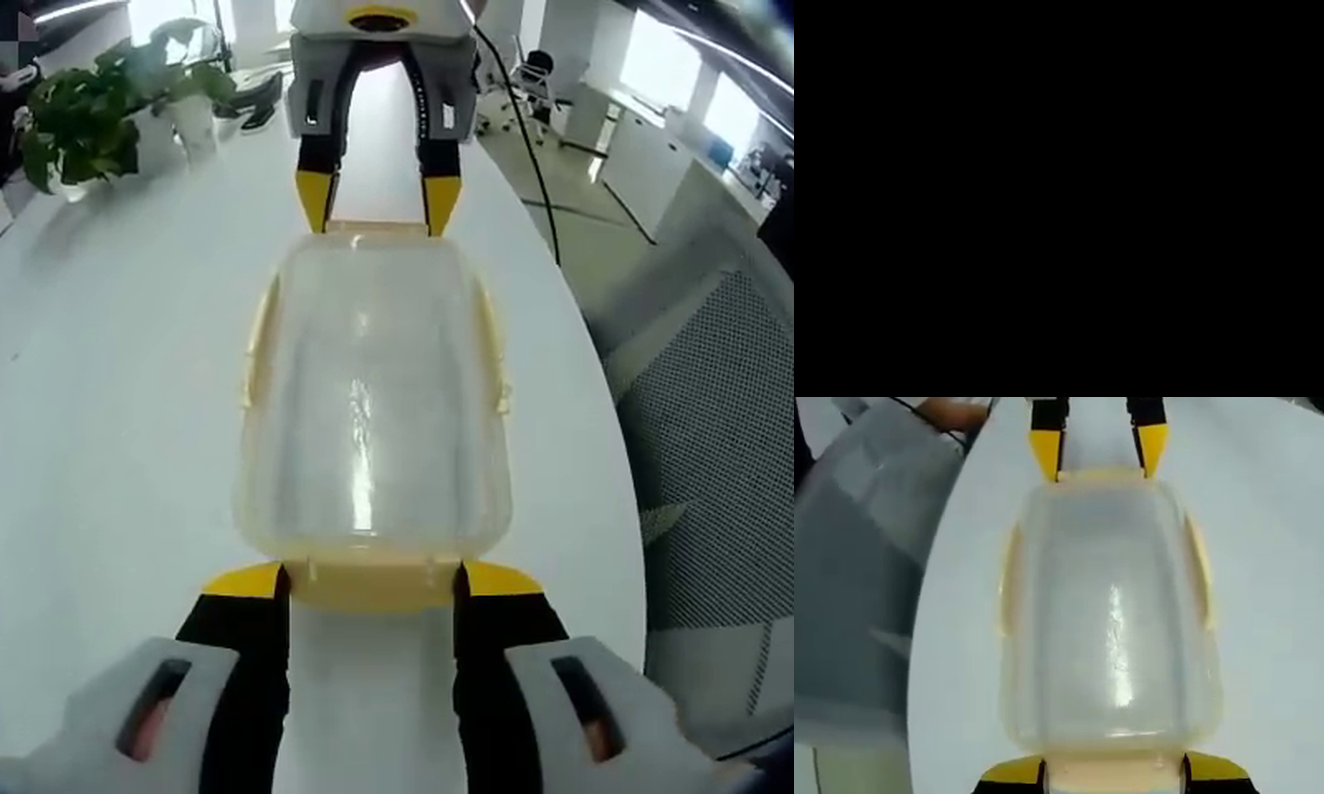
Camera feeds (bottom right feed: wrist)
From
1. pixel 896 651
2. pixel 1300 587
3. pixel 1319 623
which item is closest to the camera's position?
pixel 1319 623

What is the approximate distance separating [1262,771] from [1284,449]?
48.4 centimetres

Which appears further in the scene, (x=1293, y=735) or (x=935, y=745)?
(x=935, y=745)

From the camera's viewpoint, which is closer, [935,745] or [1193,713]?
[1193,713]

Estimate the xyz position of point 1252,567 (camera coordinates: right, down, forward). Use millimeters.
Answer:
(179, -32, 210)

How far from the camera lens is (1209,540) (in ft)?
0.755

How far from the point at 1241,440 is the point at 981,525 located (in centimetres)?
39.9

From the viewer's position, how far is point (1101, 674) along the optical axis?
6.75 inches

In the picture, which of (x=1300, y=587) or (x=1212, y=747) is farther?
(x=1300, y=587)

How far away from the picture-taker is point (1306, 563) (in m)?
0.200

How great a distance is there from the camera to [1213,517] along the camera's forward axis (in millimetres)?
242

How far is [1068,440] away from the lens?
1.112 ft

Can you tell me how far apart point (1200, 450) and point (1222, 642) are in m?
0.271

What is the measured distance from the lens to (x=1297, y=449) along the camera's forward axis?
295mm

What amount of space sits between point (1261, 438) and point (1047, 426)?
1.302ft

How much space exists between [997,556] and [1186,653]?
193 mm

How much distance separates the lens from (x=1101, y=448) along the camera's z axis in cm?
31.8

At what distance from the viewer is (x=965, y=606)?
24.5cm

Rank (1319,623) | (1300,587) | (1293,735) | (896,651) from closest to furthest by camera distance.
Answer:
(1293,735) < (1319,623) < (1300,587) < (896,651)

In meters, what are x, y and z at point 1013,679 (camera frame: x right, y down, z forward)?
(-0.037, 0.064, 0.204)

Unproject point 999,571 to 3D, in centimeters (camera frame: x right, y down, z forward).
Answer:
(-5.6, -2.3, 25.4)

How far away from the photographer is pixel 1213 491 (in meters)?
0.259

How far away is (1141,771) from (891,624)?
27.7cm
